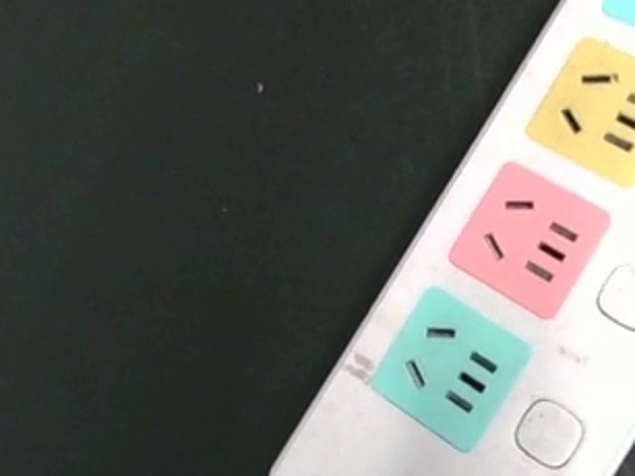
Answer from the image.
The true width of the socket at pixel (528, 241) is 3.3 cm.
The Euclidean distance from the yellow outlet at pixel (611, 106) to the white square button at pixel (633, 296) measures 5.3 cm.
The teal outlet at pixel (449, 369) measures 3.3 cm across.
The white square button at pixel (633, 296) has a depth from the camera of 21.3 cm.
